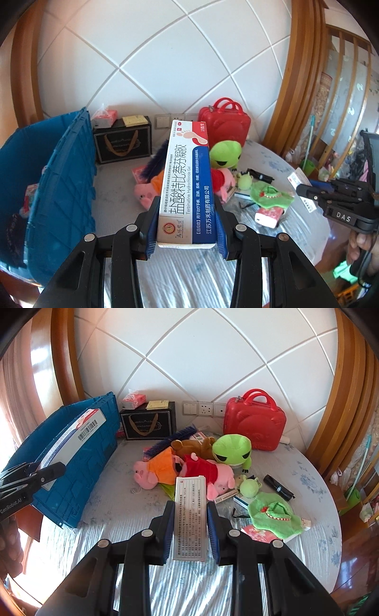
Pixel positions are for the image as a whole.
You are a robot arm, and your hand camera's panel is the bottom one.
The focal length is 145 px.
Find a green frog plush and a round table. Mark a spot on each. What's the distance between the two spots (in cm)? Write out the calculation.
Green frog plush: at (233, 450), depth ≈ 41.4 cm
Round table: at (308, 497), depth ≈ 45.8 cm
Offset in the image plane ≈ 42.0 cm
Depth offset = 45.8 - 41.4 = 4.4 cm
Total distance = sqrt(offset in the image plane^2 + depth offset^2) = sqrt(42.0^2 + 4.4^2) = 42.2 cm
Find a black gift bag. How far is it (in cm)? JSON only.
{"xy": [149, 424], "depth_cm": 65.2}
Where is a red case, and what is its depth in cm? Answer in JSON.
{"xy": [256, 421], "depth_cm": 53.2}
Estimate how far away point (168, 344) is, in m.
0.478
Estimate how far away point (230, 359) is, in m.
0.490
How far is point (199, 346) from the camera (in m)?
0.470
